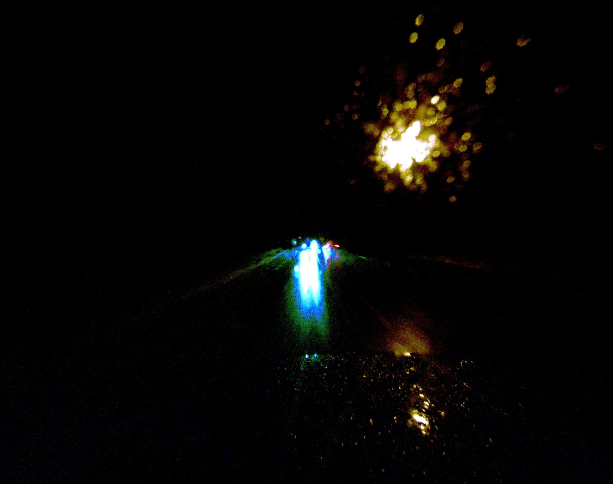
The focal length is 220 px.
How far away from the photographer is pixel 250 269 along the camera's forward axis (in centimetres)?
1247

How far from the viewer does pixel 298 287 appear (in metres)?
8.06

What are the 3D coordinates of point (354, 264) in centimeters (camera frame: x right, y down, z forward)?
(319, 135, 1453)

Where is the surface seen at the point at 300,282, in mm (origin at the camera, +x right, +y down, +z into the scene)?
(-290, 1592, 9124)

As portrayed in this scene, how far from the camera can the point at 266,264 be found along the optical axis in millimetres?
15705

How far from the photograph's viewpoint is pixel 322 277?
9.93 m

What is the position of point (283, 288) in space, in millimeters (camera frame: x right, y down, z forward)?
(-907, 1656, 8080)

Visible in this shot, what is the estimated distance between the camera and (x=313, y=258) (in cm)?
2059

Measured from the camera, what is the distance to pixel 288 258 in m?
20.4

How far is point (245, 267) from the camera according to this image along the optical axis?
505 inches

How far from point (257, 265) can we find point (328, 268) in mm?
4885

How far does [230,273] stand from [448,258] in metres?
13.7

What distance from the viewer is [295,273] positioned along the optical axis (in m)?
11.4

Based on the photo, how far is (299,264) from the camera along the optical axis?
16.4 metres
